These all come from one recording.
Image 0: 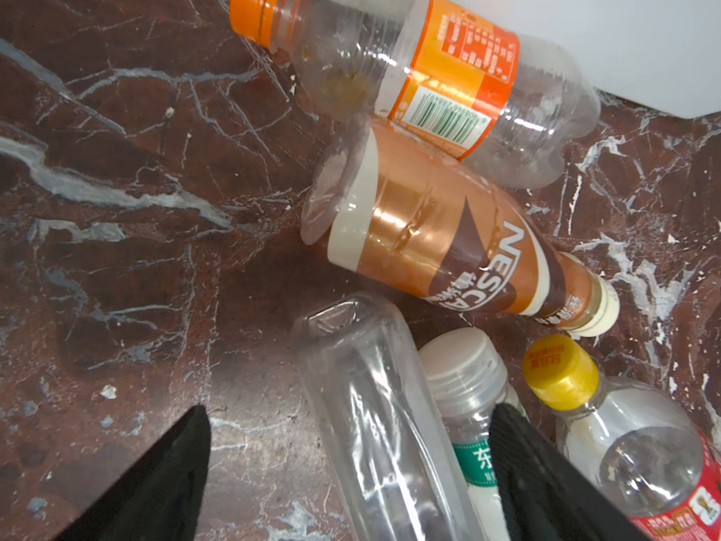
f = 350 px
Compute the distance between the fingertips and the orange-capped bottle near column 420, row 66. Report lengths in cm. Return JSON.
{"result_cm": 12}
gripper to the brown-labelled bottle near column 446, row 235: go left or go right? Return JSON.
{"result": "right"}
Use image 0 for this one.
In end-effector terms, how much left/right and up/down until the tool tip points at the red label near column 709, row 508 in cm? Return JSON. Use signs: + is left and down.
{"left_cm": -15, "down_cm": 8}
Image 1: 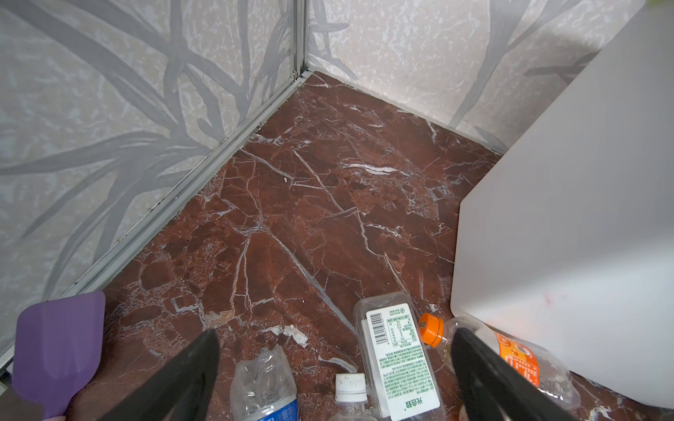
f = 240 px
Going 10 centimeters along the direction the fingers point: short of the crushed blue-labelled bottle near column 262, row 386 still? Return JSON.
{"result": false}
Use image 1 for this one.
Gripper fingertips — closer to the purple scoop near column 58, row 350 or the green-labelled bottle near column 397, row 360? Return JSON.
{"result": "green-labelled bottle"}
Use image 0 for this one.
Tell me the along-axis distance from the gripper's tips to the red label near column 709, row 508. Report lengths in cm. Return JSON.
{"result_cm": 2}
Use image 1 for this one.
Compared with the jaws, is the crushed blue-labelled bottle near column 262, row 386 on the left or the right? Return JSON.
{"result": "left"}
